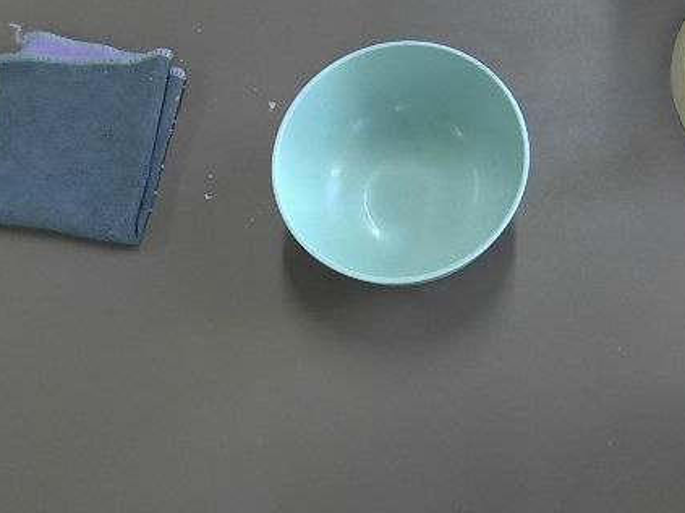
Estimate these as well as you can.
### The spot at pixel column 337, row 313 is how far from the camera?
43.2cm

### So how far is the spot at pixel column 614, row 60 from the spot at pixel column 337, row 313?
22.1cm

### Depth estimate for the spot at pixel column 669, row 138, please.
41.9cm

